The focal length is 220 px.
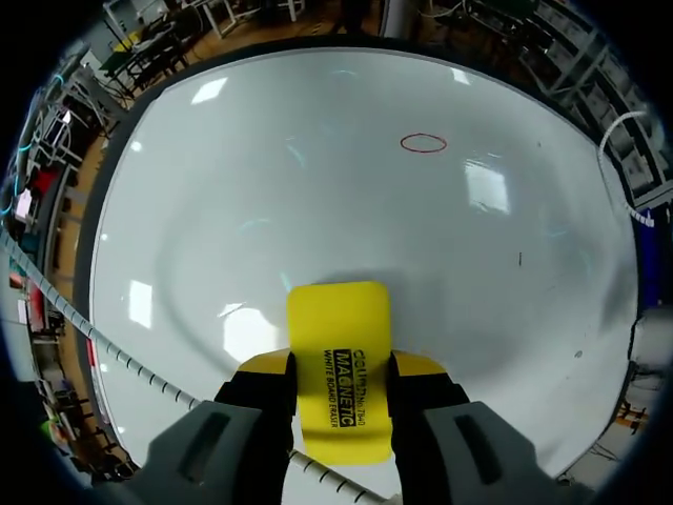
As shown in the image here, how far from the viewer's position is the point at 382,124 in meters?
0.15

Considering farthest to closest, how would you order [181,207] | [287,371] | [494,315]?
[181,207] → [494,315] → [287,371]

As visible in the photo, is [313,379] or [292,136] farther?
[292,136]

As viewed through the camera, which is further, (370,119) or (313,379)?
(370,119)

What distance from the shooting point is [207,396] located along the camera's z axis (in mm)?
118

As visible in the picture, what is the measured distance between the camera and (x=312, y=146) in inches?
5.74

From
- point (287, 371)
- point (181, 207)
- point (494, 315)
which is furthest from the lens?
point (181, 207)

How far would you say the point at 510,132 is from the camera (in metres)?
0.14

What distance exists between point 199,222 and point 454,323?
19.1cm

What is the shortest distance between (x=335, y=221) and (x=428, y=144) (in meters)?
0.09

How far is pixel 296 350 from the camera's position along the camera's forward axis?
9.4 cm

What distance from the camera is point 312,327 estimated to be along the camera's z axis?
0.10 meters

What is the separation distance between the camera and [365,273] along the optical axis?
0.425 ft

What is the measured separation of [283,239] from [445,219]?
0.345ft

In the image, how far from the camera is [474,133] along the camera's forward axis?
0.14 meters

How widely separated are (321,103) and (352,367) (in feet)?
0.63

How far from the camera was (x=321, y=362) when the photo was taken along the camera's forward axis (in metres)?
0.09

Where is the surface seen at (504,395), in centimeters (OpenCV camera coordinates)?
(12.3, 10.4, 10.9)

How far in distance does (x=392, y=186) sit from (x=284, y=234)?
0.08m

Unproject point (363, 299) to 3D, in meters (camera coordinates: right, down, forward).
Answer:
(0.010, 0.019, 0.099)

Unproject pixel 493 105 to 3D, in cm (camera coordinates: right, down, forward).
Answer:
(16.1, -16.1, 15.1)

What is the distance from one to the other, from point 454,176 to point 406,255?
72mm

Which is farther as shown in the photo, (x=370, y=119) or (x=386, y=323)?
(x=370, y=119)
